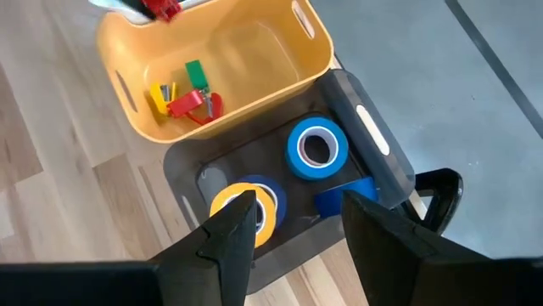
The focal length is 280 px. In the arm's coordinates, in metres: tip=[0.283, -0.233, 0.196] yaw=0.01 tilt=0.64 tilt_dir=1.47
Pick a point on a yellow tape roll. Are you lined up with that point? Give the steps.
Yellow tape roll: pixel (267, 212)
Where the gripper would land if lowered straight down: (275, 216)
Offset right in the picture ≈ -0.007 m
Offset up in the picture ≈ 0.004 m
Picture right, in the arm's axes = (cos(yaw), sin(yaw)) = (cos(0.01), sin(0.01)) = (1.000, 0.010)
Picture up, in the arm's axes = (-sin(yaw), cos(yaw)) = (-0.010, 1.000)
Move = offset right × picture right + offset up × picture up = -0.007 × (1.000, 0.010) + 0.004 × (-0.010, 1.000) = (-0.007, 0.004) m
Goal = tip + move = (0.283, -0.233) + (-0.007, 0.004) = (0.276, -0.229) m
Distance to move = √((-0.007)² + 0.004²) = 0.008 m
Lined up (within 0.02 m)? 0.008 < 0.02, so yes
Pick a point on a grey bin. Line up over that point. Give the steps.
Grey bin: pixel (372, 161)
Where the gripper would land if lowered straight down: (275, 216)
Offset right in the picture ≈ 0.109 m
Offset up in the picture ≈ 0.059 m
Picture right, in the arm's axes = (cos(yaw), sin(yaw)) = (cos(0.01), sin(0.01)) = (1.000, 0.010)
Picture up, in the arm's axes = (-sin(yaw), cos(yaw)) = (-0.010, 1.000)
Move = offset right × picture right + offset up × picture up = 0.109 × (1.000, 0.010) + 0.059 × (-0.010, 1.000) = (0.108, 0.060) m
Goal = tip + move = (0.283, -0.233) + (0.108, 0.060) = (0.391, -0.173) m
Distance to move = √(0.108² + 0.060²) = 0.124 m
Lined up already (within 0.02 m)? 0.124 ≥ 0.02, so no
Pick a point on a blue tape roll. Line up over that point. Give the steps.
Blue tape roll: pixel (316, 146)
Where the gripper would land if lowered straight down: (275, 216)
Offset right in the picture ≈ 0.050 m
Offset up in the picture ≈ 0.078 m
Picture right, in the arm's axes = (cos(yaw), sin(yaw)) = (cos(0.01), sin(0.01)) = (1.000, 0.010)
Picture up, in the arm's axes = (-sin(yaw), cos(yaw)) = (-0.010, 1.000)
Move = offset right × picture right + offset up × picture up = 0.050 × (1.000, 0.010) + 0.078 × (-0.010, 1.000) = (0.049, 0.079) m
Goal = tip + move = (0.283, -0.233) + (0.049, 0.079) = (0.332, -0.154) m
Distance to move = √(0.049² + 0.079²) = 0.093 m
Lined up already (within 0.02 m)? 0.093 ≥ 0.02, so no
